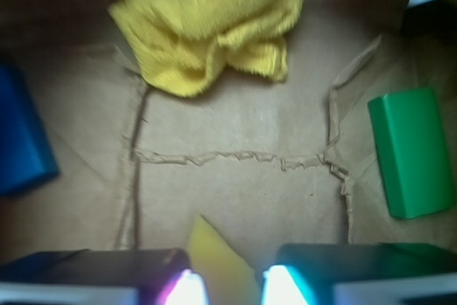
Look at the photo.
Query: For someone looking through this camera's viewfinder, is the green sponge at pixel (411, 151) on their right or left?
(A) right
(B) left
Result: (A)
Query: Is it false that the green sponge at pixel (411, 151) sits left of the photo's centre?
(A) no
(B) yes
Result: (B)
